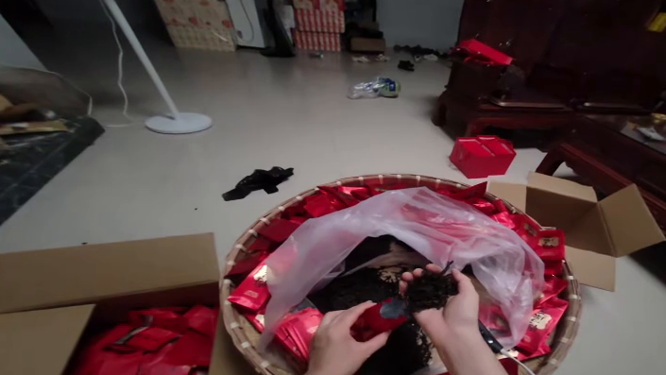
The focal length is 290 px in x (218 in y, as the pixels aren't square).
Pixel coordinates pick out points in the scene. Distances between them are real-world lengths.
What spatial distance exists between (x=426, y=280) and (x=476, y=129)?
176.1 cm

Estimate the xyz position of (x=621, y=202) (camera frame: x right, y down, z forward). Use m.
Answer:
(1.015, 0.054, 0.840)

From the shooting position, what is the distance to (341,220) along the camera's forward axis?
1.503ft

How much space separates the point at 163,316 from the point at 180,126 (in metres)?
1.82

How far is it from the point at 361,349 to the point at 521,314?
10.96 inches

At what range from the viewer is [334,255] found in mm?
443

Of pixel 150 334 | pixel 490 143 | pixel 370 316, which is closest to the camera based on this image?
pixel 370 316

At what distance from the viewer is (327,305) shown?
20.45 inches

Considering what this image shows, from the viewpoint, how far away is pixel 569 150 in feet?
4.39

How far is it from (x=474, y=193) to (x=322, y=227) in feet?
1.31

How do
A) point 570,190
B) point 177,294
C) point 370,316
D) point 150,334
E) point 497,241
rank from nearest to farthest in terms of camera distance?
1. point 370,316
2. point 497,241
3. point 150,334
4. point 177,294
5. point 570,190

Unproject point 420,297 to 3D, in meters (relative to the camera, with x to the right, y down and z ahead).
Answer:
(0.107, 0.186, 0.342)

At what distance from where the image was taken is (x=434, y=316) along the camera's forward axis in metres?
0.31

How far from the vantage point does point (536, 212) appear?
1441 millimetres

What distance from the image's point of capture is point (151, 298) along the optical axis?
851 millimetres

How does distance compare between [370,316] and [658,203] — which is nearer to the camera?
[370,316]

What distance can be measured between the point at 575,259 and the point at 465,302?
715 millimetres

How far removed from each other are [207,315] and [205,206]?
2.650ft

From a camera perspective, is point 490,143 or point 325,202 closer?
point 325,202

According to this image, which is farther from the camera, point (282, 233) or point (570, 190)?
point (570, 190)

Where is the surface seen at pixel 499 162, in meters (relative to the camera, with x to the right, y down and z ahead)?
(0.944, -0.207, 1.567)

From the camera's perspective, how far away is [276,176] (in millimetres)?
1545

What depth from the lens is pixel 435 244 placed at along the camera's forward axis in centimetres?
46.0
